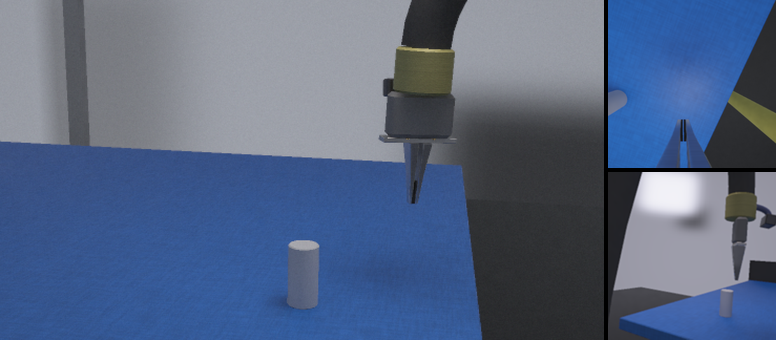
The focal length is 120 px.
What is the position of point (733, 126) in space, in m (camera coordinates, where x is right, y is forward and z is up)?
(0.423, 1.275, -0.430)

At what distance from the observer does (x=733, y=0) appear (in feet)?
0.766

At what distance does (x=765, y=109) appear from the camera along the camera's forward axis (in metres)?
0.530

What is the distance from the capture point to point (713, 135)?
4.201ft

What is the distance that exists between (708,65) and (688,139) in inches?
7.23

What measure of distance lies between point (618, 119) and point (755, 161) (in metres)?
1.558

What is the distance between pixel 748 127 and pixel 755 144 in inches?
8.16

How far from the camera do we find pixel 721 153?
131.2cm

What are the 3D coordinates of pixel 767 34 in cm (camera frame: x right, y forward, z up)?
(68.8, 116.1, 45.5)

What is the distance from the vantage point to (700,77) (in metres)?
0.251

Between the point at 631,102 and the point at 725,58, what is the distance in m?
0.213

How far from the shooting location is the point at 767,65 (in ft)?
3.945

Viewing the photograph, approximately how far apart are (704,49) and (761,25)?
11.6 cm

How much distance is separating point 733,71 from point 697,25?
0.114 meters

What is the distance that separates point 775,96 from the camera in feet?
4.095

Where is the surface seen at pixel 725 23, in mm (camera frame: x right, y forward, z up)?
(63, 238, 117)

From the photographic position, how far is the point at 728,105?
48.85 inches

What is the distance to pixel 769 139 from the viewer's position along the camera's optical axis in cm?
131.3
